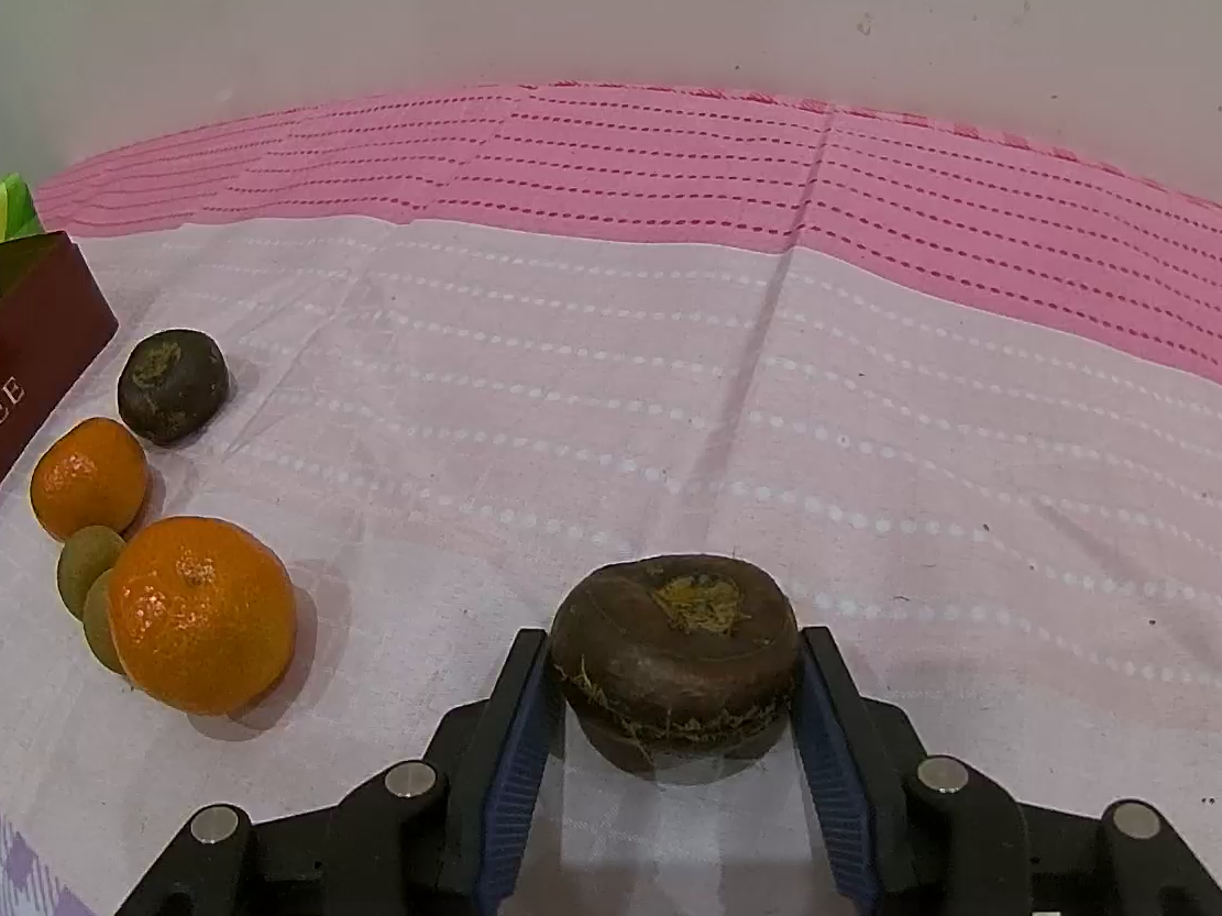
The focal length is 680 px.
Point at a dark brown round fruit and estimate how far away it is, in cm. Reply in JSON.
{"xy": [681, 652], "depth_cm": 9.9}
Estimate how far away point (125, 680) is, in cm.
12.0
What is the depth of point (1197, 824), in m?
0.09
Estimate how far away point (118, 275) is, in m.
0.24
